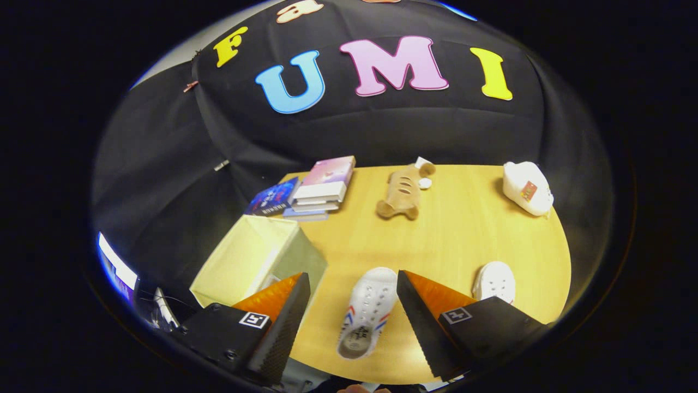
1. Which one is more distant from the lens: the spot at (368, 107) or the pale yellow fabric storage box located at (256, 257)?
spot at (368, 107)
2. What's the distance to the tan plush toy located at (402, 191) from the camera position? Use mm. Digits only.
483
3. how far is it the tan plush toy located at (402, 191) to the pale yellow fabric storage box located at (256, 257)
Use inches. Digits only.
18.1
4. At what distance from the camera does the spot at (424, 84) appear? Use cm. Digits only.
48.7
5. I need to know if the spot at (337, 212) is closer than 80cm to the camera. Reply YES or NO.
YES
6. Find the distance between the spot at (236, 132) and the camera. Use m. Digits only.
0.816
